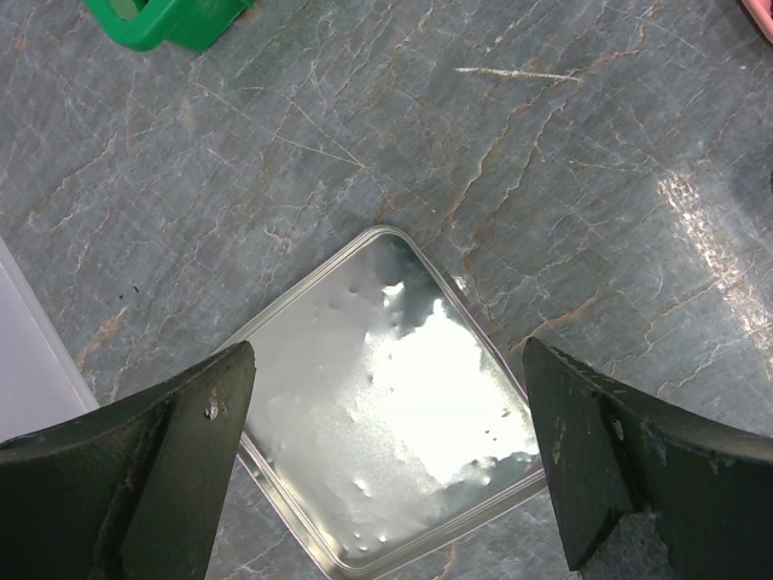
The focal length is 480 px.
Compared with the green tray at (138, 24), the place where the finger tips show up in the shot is lower.
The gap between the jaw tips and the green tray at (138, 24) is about 0.222 meters.
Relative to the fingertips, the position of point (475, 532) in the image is lower.
